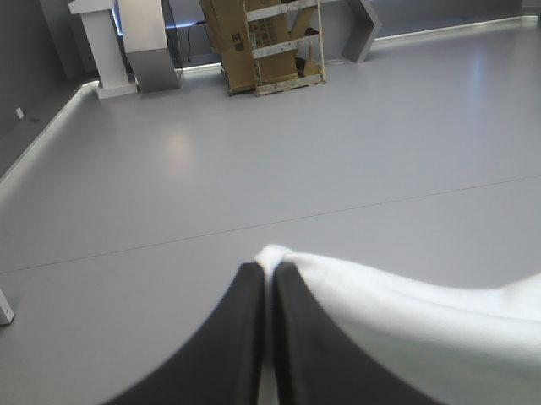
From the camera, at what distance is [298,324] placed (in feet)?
0.27

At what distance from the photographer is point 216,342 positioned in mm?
78

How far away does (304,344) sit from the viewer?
0.249 ft

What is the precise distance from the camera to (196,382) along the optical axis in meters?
0.06

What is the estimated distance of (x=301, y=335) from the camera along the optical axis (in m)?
0.08

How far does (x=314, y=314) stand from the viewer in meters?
0.09

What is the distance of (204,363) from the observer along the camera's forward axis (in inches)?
2.74

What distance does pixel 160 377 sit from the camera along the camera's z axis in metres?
0.07

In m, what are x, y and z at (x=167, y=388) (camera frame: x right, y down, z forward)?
(-0.015, 0.030, 0.062)

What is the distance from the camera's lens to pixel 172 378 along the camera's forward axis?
0.214 feet
